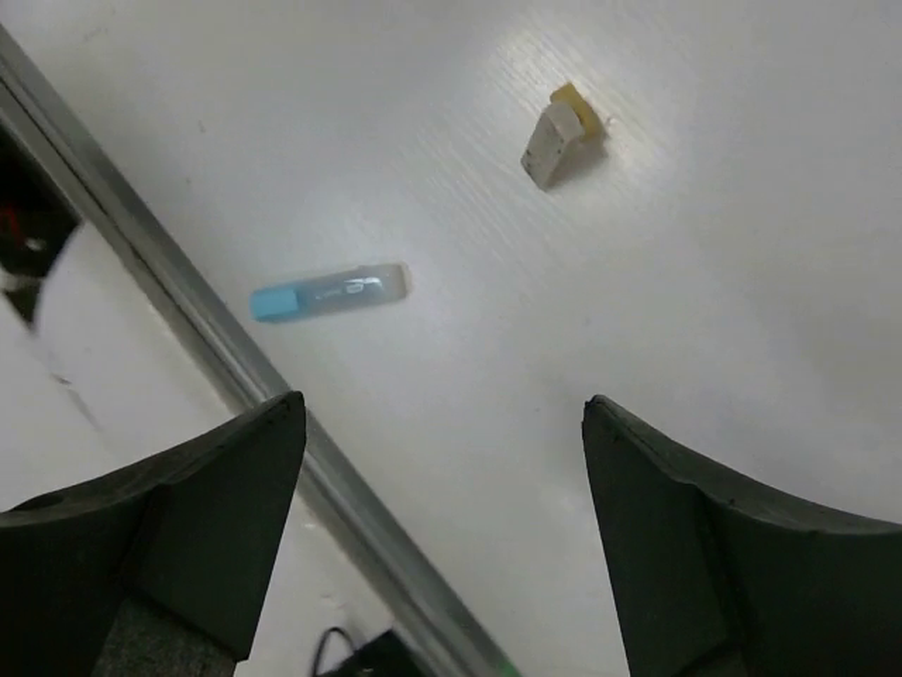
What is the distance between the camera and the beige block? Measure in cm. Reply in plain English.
Somewhere near 25.8 centimetres.
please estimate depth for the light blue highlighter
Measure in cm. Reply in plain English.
36.4 centimetres, roughly.
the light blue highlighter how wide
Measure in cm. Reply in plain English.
Something like 2.4 centimetres.
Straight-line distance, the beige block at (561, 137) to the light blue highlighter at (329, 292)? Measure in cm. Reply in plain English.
Roughly 18.2 centimetres in a straight line.
